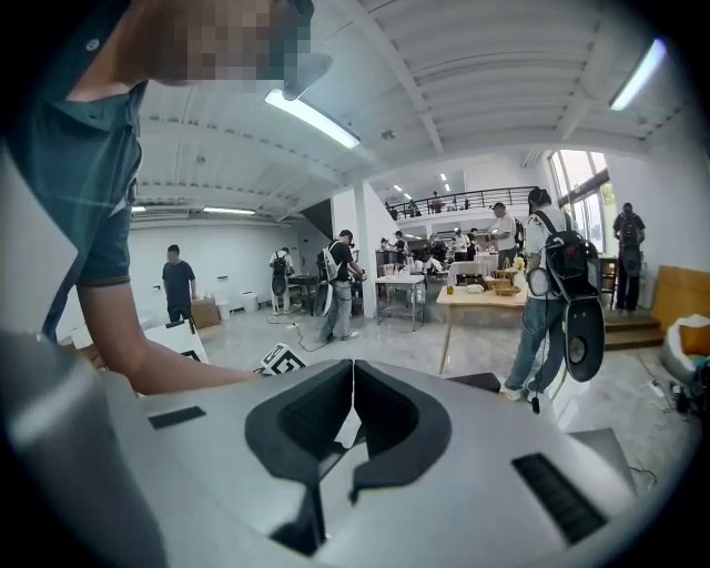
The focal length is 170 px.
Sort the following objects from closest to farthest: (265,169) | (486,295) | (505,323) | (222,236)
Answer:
1. (486,295)
2. (505,323)
3. (265,169)
4. (222,236)

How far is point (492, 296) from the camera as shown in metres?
1.240

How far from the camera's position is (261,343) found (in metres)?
2.381

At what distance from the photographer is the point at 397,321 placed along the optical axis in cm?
287.5

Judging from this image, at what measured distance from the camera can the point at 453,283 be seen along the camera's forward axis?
288.3 centimetres

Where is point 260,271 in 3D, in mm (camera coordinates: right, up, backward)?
(-2957, 301, -4697)

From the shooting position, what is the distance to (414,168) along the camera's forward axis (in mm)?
2386

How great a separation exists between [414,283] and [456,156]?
2.037 metres

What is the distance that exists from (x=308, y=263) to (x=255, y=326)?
2899mm

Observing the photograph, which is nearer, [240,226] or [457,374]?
[457,374]

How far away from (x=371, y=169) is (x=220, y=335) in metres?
4.199

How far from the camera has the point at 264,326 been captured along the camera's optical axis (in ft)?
10.103

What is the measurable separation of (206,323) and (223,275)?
1.465 m

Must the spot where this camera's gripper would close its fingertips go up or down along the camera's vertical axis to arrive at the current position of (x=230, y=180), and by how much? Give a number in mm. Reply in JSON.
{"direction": "up", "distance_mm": 1920}

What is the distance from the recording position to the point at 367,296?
305.4 centimetres

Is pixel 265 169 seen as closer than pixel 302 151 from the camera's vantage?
No

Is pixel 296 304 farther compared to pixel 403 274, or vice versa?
pixel 296 304

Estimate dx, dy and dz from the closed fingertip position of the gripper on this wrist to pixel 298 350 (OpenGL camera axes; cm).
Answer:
(-80.0, -90.8, -206.0)

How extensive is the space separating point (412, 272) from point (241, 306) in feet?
15.339

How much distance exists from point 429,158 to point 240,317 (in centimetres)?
516.8

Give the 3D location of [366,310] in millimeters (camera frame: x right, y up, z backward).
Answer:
(183, -549, -3130)

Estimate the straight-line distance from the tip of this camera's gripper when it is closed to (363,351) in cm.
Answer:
212.6

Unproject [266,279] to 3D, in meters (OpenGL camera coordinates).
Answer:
(-2.820, 0.065, -4.868)

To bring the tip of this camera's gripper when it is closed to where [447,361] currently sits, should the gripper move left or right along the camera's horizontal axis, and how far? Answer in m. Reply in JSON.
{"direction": "right", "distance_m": 1.003}

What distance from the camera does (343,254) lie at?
82.01 inches

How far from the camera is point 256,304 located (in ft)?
14.122

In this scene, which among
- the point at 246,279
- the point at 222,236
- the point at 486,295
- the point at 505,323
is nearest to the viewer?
the point at 486,295
